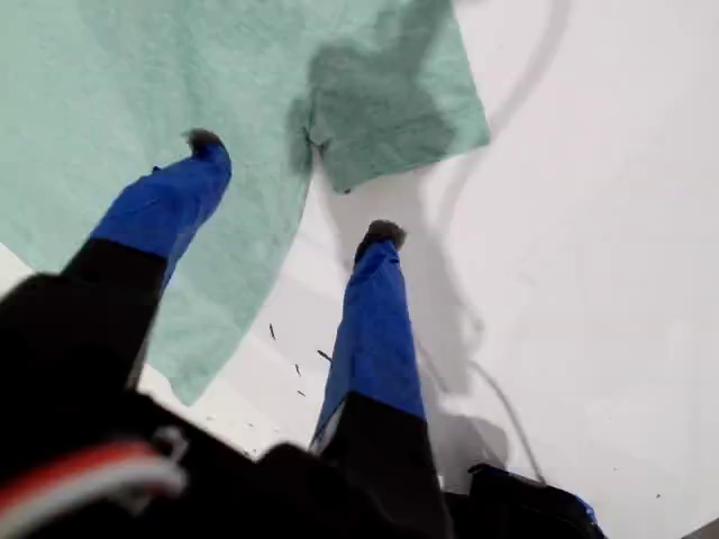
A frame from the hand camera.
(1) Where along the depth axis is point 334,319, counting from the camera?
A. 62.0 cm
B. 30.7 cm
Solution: B
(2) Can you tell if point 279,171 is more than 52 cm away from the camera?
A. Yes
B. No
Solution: B
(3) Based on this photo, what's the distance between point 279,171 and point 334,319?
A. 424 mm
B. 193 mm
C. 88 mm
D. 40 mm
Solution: C
